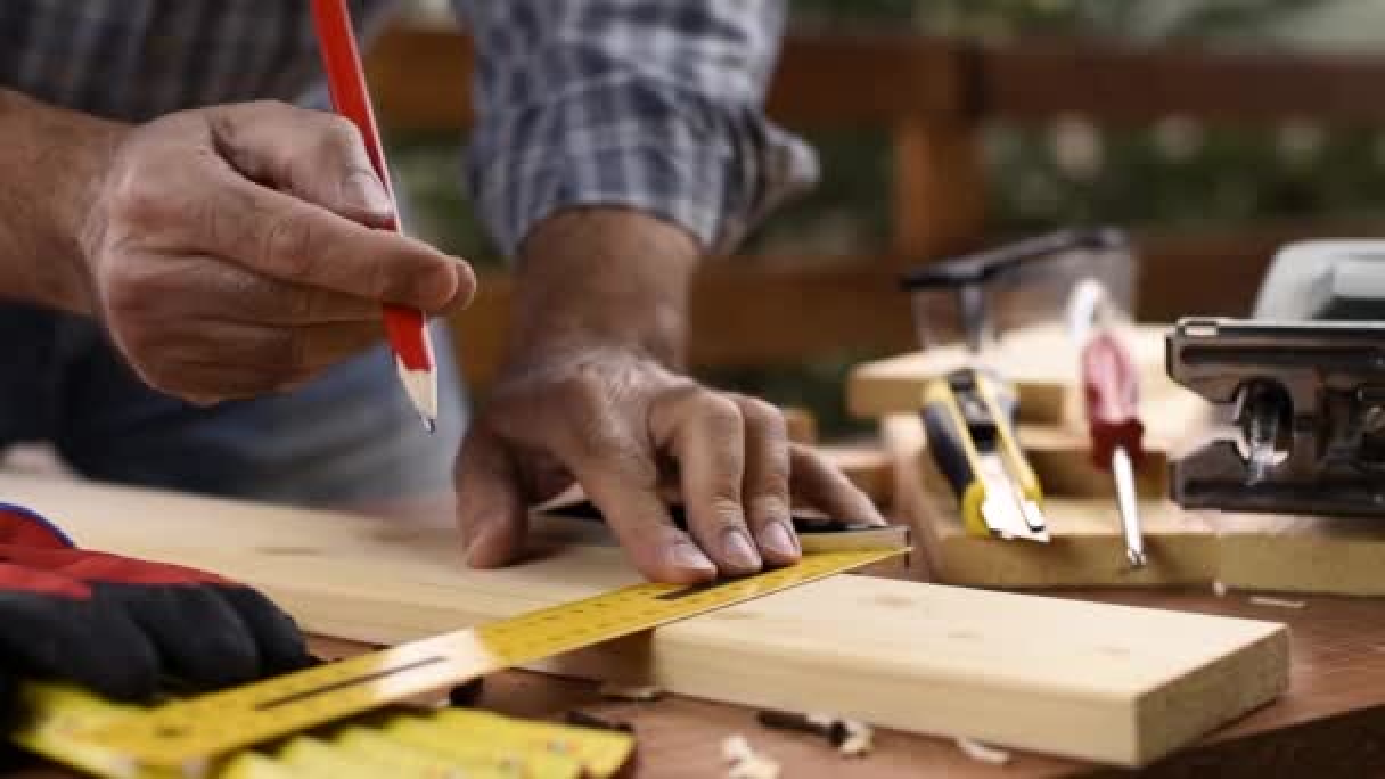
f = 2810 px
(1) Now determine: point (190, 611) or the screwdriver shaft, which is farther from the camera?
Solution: screwdriver shaft
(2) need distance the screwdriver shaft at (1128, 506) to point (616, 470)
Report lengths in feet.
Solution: 0.9
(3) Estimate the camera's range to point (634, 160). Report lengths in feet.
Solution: 6.0
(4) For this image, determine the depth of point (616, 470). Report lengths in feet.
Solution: 4.7
